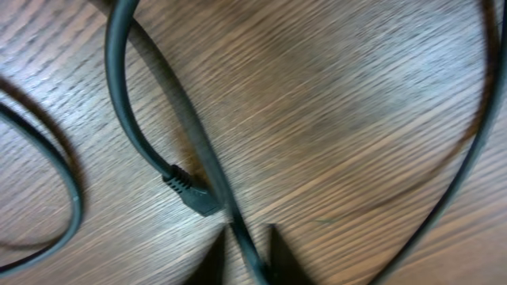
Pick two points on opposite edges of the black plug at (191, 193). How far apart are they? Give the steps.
Real size ≈ 1.3 cm
Opposite edges: (184, 202), (199, 183)
Size in the image = √((199 - 184)² + (202 - 183)²) = 24 px
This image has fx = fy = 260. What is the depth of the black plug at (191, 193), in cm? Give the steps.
Depth = focal length × real size / size in the image = 260 × 1.3 / 24 = 14.1 cm
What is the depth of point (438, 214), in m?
0.180
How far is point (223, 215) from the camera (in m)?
0.156
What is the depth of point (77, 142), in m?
0.119
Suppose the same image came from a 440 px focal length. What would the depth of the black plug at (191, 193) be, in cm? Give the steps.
Depth = focal length × real size / size in the image = 440 × 1.3 / 24 = 23.8 cm
